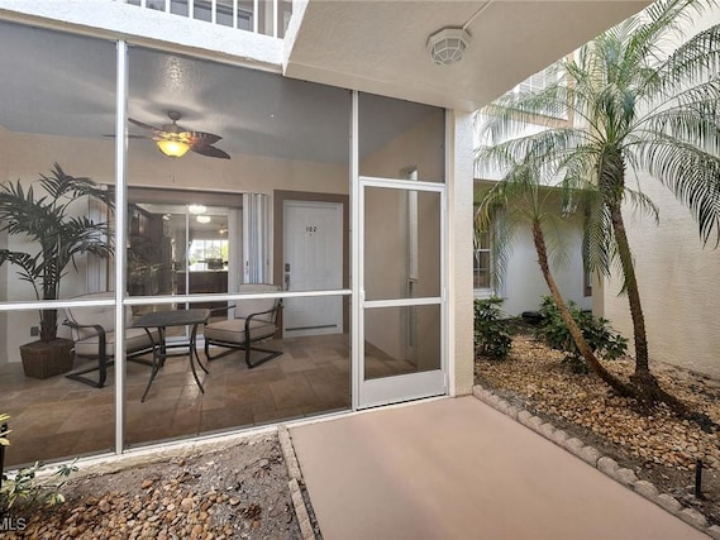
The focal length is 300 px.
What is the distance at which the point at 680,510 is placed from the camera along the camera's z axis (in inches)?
72.5

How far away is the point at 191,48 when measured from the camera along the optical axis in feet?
7.43

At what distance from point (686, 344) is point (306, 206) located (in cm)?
531

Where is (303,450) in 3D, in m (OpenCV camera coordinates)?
(-0.44, 1.38, 2.30)

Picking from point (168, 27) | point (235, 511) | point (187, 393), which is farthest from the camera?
point (187, 393)

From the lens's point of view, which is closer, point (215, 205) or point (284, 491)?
point (284, 491)

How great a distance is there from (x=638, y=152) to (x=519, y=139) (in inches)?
50.1

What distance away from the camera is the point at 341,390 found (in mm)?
3031

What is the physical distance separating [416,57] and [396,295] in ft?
6.53

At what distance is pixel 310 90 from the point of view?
272 centimetres

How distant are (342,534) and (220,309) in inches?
77.0

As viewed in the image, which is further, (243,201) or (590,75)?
(590,75)

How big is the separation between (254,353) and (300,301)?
32.8 inches

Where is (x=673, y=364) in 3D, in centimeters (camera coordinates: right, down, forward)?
(431, 131, 444)

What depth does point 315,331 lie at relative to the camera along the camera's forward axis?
3.22 metres

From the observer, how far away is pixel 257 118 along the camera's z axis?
2.61 metres

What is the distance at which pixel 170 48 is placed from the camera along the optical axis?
7.36 ft

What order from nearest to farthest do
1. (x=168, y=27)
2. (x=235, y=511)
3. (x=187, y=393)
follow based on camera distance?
(x=235, y=511), (x=168, y=27), (x=187, y=393)

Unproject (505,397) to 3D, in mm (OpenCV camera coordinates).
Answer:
(1460, 1294, 3160)

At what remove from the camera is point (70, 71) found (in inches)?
82.3

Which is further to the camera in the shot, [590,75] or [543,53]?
[590,75]

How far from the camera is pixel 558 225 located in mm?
4509

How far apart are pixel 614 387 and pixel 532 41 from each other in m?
3.36
